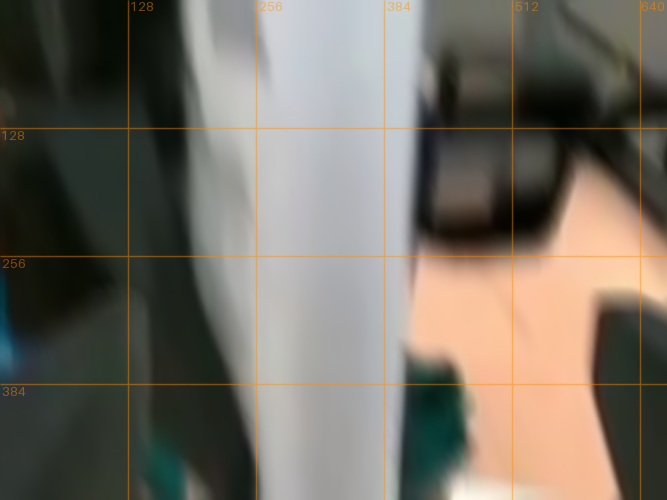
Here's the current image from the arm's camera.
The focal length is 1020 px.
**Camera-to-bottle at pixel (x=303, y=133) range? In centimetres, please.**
12.5

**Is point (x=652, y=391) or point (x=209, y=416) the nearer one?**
point (x=652, y=391)

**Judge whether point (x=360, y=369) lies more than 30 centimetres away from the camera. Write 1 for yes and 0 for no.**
0

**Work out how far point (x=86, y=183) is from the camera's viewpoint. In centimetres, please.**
17.7

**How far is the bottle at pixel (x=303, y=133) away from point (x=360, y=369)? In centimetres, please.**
3.5

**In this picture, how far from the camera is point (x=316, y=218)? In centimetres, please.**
12.9

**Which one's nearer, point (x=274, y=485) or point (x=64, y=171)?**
point (x=274, y=485)

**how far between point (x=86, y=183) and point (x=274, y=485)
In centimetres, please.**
6.4

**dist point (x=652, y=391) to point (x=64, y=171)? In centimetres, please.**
11.6

